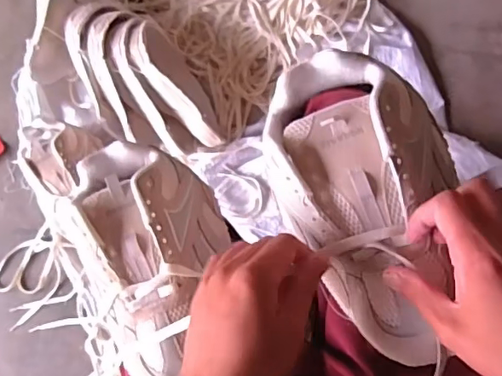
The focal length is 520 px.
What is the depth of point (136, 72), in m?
0.83
